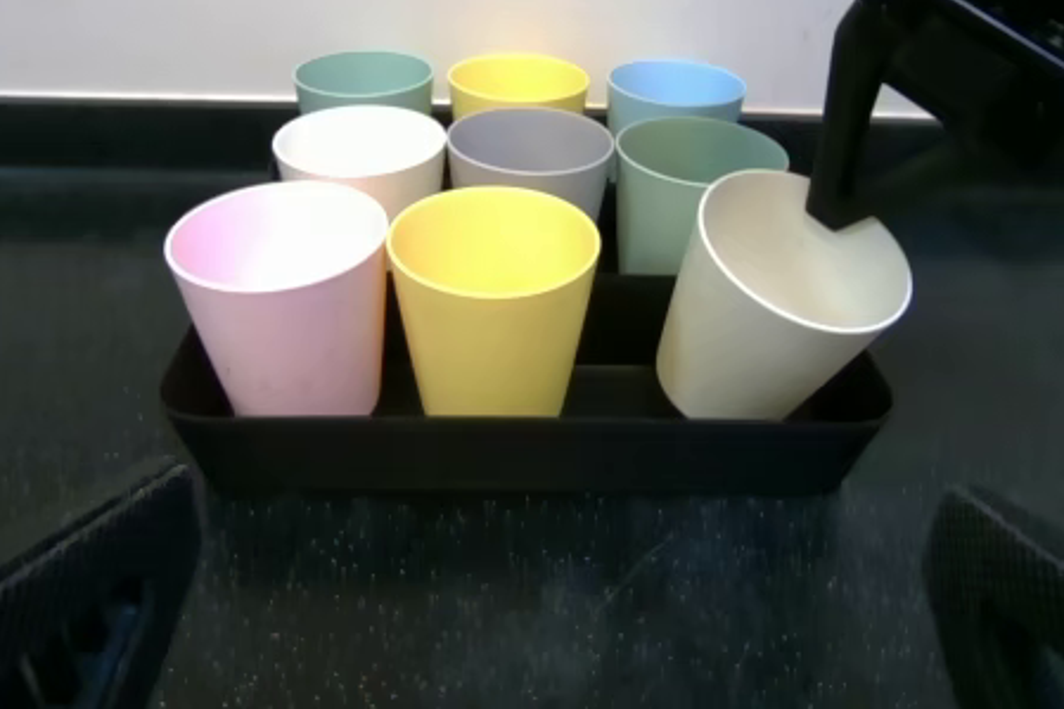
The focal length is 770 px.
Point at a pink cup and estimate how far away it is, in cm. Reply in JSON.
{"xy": [276, 295], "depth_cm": 23.9}
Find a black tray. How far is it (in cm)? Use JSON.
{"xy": [489, 444], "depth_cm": 26.6}
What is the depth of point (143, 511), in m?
0.087
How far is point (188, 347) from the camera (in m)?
0.282
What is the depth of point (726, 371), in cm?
26.4
